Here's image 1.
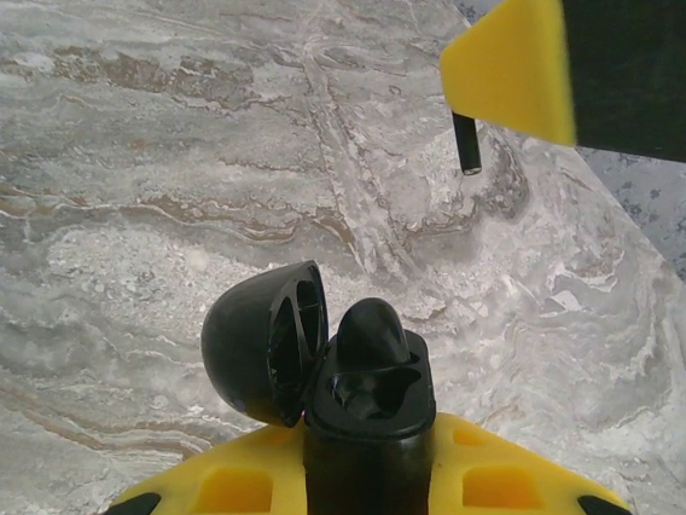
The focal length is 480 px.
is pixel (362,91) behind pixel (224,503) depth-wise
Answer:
yes
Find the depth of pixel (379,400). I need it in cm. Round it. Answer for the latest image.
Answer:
8
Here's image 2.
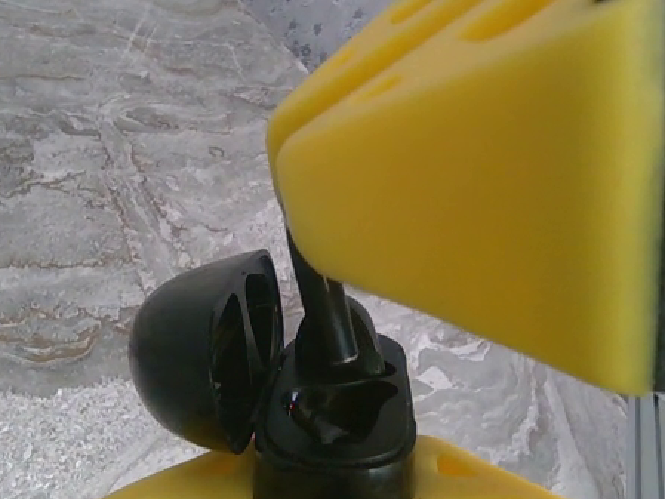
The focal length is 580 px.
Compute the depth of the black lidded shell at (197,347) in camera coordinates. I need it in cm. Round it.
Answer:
7
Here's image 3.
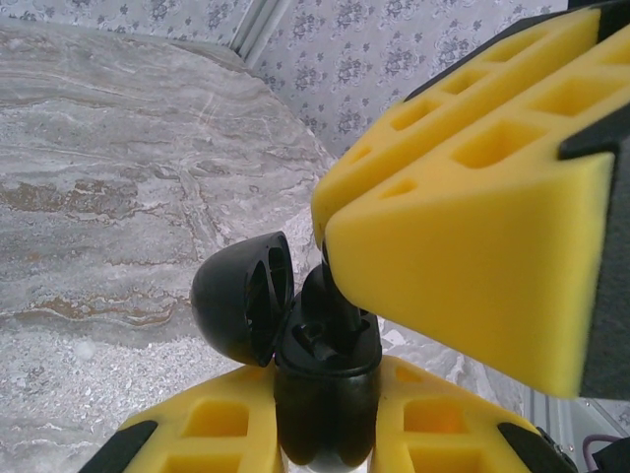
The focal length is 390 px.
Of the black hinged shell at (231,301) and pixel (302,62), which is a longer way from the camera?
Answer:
pixel (302,62)
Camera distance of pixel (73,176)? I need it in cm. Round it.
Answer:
31
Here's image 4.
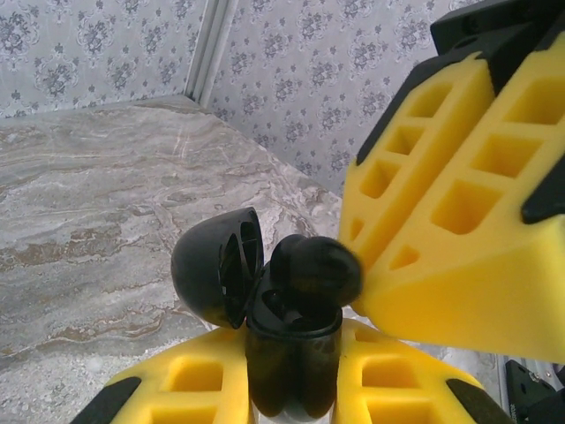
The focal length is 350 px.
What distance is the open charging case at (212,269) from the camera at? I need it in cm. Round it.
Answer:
7
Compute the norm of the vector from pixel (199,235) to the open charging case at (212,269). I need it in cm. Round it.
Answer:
1
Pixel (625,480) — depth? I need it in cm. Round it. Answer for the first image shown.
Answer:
32
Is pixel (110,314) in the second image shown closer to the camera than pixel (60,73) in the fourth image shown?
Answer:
yes
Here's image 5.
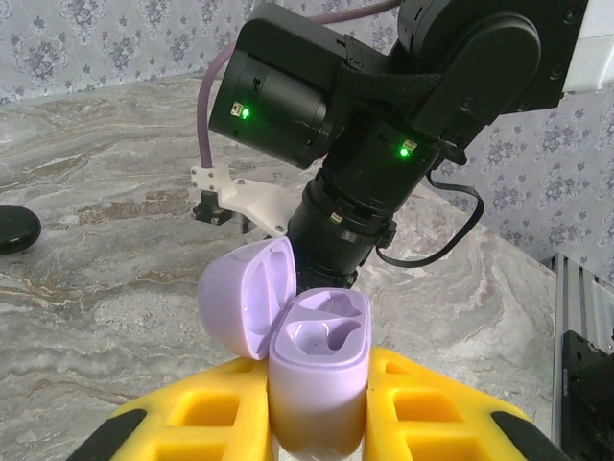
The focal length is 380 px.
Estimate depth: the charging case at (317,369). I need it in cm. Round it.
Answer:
7
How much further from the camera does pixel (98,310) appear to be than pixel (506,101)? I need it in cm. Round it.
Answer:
15
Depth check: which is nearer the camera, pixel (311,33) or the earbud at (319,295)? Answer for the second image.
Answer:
earbud at (319,295)
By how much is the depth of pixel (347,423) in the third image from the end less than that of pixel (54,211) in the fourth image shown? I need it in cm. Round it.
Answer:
30
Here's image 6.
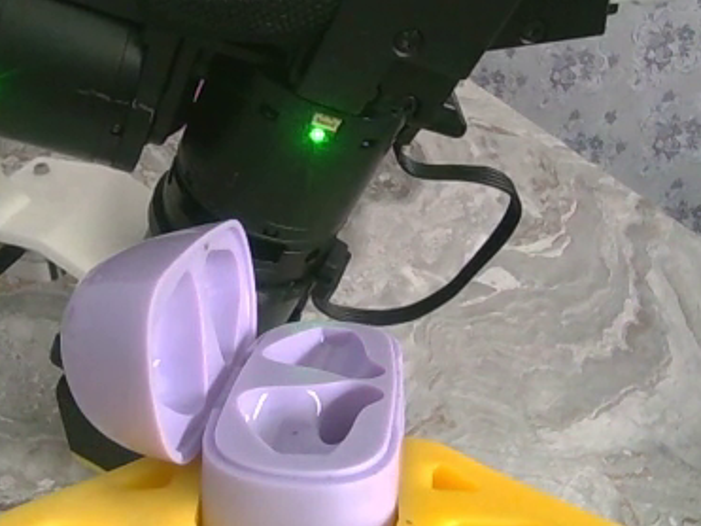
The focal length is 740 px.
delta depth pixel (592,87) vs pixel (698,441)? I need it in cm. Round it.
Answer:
24
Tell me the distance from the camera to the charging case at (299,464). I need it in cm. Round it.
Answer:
7
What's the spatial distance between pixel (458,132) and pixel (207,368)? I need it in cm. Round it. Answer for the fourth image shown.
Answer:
8
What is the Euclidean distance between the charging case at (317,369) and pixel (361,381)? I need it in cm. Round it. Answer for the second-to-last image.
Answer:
1
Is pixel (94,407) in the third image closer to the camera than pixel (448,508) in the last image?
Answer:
no
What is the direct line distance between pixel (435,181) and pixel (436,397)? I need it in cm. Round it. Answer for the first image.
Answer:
18
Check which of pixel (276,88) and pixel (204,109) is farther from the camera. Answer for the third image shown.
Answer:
pixel (276,88)
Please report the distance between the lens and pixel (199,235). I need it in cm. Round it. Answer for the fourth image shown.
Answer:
7
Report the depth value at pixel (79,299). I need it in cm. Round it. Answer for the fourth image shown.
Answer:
31
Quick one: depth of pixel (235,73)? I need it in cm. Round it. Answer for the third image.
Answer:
62
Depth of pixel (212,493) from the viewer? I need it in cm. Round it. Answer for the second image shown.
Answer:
7
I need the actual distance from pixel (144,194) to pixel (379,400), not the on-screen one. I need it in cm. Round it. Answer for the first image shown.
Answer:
21
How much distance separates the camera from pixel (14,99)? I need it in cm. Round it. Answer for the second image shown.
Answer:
34
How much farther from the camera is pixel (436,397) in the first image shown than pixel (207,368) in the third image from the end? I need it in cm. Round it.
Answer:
21
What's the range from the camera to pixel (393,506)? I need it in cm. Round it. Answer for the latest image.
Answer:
7
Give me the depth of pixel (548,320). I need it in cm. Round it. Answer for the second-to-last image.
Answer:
53
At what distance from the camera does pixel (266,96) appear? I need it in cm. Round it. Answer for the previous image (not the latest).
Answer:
19
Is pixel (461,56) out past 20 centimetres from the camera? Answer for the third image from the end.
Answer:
no
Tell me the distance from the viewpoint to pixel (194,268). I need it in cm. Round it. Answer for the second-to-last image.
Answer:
38
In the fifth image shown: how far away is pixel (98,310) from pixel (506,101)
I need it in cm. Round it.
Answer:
33
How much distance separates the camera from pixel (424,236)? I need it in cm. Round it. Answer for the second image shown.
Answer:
6
